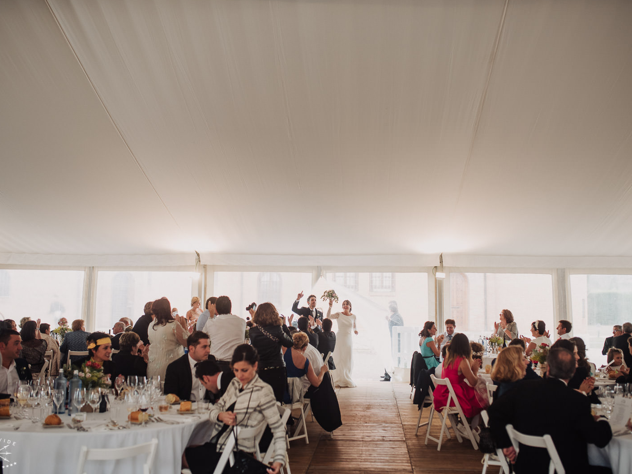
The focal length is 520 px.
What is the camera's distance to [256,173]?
24.9 feet

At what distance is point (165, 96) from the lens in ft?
21.0

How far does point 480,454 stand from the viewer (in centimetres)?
497

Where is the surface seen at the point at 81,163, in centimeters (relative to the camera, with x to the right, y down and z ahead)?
(-339, -106, 755)

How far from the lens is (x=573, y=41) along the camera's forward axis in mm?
5357

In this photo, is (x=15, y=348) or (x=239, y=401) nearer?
(x=239, y=401)

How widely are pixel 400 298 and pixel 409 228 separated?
2.17 meters

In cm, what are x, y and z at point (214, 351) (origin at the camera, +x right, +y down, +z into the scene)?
(-103, 116, 531)

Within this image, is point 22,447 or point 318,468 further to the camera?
point 318,468

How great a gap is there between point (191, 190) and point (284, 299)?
369 centimetres

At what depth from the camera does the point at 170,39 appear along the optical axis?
18.7 ft

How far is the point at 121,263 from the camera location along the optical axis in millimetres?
10953

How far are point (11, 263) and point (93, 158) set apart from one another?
507cm

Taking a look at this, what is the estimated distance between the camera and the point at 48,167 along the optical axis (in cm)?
763

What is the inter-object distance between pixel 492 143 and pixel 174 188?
15.5 feet

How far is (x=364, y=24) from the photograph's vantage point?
5.37 m

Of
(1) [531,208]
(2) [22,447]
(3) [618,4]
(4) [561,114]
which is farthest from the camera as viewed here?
(1) [531,208]

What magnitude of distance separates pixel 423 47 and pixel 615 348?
446 cm

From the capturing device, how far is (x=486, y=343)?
8.10 meters

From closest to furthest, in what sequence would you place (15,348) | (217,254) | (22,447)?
(22,447) < (15,348) < (217,254)

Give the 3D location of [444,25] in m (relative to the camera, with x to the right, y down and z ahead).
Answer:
(1.33, -2.19, 5.34)

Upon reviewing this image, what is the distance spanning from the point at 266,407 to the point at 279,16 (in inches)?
155

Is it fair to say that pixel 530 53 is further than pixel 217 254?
No
